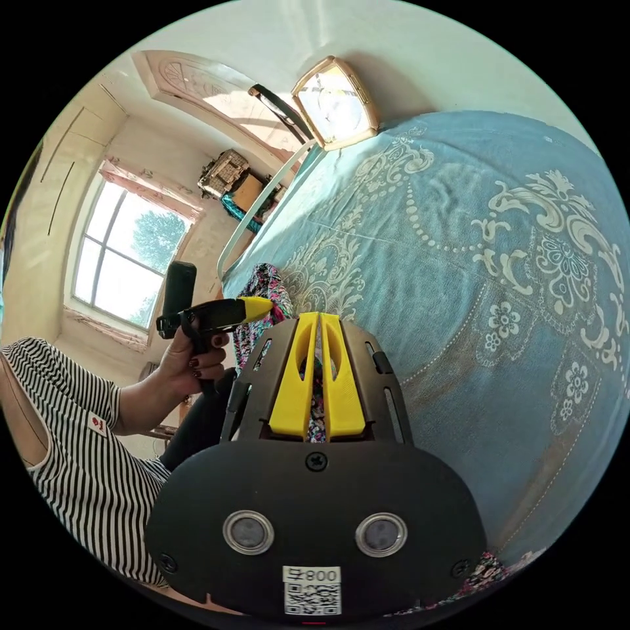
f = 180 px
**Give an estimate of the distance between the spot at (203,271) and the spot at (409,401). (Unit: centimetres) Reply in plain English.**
The real-world distance between the spot at (203,271) and the spot at (409,401) is approximately 311.1 cm.

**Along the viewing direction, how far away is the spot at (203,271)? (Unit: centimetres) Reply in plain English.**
The spot at (203,271) lies at roughly 249.2 cm from the camera.

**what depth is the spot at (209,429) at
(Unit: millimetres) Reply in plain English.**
From where the picture was taken, the spot at (209,429) is about 343 mm away.

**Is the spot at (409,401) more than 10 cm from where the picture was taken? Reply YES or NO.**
YES

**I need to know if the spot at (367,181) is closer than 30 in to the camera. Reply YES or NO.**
YES

